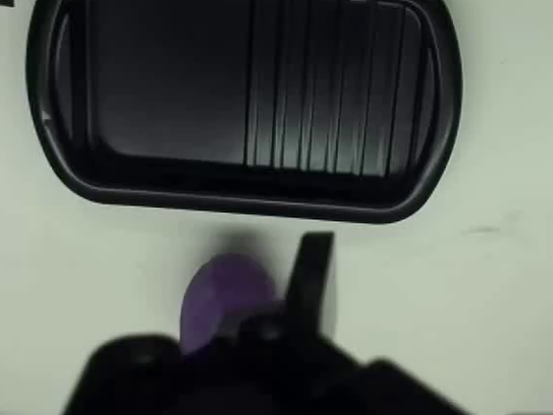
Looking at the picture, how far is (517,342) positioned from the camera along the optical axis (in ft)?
1.660

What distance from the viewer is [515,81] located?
1.449 feet

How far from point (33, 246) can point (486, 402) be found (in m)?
0.338

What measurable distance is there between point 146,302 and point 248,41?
198 mm

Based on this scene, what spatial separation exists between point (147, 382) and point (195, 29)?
0.369 m

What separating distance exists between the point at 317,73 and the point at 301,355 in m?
0.355

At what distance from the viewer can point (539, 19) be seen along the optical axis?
0.426m

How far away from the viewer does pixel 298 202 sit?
1.524ft

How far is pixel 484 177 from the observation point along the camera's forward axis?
46.6 centimetres

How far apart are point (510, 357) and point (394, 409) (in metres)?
0.455

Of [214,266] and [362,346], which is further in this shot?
[362,346]

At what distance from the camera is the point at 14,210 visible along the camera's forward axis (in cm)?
51.0

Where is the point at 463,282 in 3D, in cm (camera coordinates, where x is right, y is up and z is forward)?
(13.0, -5.3, 49.4)

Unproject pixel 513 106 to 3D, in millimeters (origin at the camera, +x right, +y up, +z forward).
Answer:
(153, 65, 447)

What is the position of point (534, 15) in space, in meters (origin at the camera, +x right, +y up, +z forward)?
(0.160, 0.120, 0.426)

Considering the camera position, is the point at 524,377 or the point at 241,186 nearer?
the point at 241,186

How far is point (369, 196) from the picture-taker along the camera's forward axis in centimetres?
46.3

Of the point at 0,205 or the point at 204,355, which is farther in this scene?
the point at 0,205

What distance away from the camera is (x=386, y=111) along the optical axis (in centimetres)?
45.2

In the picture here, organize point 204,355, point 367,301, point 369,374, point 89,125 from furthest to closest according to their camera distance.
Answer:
1. point 367,301
2. point 89,125
3. point 204,355
4. point 369,374

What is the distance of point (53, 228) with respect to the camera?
51.2cm

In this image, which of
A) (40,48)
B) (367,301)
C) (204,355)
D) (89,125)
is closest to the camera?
(204,355)

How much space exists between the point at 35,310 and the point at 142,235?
0.096 m
